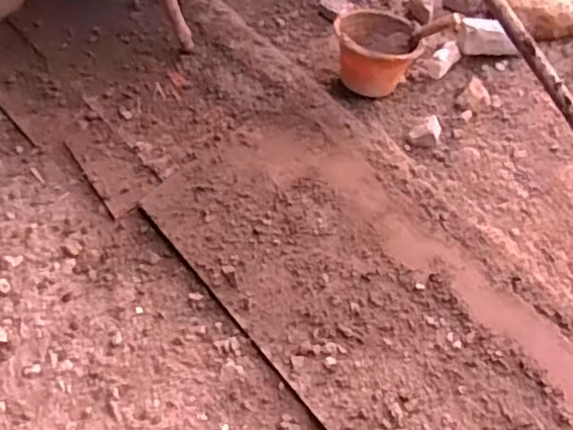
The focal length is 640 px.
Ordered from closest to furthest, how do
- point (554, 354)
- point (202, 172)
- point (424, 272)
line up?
point (554, 354)
point (424, 272)
point (202, 172)

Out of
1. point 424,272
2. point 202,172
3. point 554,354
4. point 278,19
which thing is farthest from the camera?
point 278,19

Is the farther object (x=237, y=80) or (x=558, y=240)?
(x=237, y=80)

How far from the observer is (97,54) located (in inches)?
74.26

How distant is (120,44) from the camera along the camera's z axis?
1891mm

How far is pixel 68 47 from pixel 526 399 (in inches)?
60.90

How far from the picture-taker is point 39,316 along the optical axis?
1520 millimetres

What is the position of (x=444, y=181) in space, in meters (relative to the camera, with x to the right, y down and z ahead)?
(0.394, -0.084, 1.572)

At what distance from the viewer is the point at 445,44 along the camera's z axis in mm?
1786

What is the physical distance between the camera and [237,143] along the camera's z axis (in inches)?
65.53

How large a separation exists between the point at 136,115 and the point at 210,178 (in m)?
0.319

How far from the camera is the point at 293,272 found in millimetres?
1468

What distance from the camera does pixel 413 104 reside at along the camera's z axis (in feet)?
5.711

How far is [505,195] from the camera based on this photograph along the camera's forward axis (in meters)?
1.542

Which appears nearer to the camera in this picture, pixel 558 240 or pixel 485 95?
pixel 558 240

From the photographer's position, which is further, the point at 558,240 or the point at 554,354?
the point at 558,240

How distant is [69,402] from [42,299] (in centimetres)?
26.4

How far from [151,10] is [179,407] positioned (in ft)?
3.772

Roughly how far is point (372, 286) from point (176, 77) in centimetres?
84.2

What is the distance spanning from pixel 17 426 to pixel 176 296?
0.427 metres

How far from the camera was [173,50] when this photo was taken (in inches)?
73.46

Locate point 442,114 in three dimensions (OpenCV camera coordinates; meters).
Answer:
(0.422, -0.271, 1.707)

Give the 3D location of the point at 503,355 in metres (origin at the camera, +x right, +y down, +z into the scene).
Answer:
(0.452, 0.291, 1.306)
